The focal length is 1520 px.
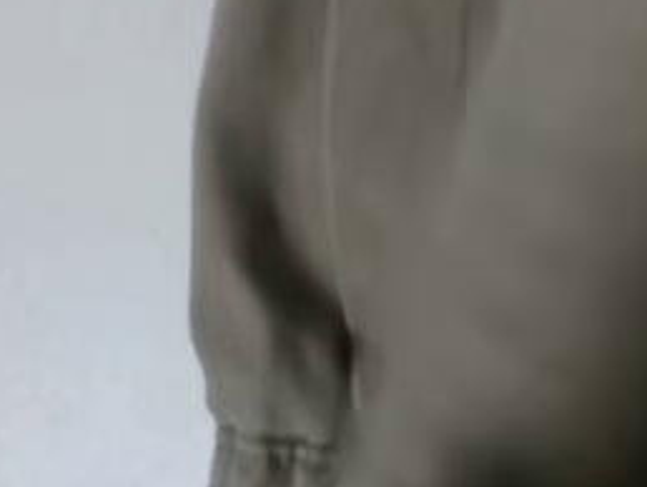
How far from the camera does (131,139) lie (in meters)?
0.243

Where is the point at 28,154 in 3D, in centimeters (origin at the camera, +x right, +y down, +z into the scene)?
(-4.7, -1.4, 25.0)

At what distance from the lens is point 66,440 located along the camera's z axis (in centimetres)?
24.4

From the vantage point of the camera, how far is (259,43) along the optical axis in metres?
0.206

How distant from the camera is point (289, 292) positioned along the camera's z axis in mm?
207

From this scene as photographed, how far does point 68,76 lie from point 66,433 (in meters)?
0.056

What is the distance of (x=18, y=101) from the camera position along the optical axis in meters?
0.252

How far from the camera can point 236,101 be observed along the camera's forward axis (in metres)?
0.208

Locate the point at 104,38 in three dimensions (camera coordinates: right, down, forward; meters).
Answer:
(-0.035, -0.032, 0.246)

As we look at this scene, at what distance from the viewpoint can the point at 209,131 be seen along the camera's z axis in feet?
0.686

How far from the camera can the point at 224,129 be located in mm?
208

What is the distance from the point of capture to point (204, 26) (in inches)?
9.41

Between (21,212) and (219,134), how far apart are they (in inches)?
2.16

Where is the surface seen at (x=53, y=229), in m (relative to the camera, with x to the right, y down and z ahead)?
(-0.043, -0.002, 0.248)
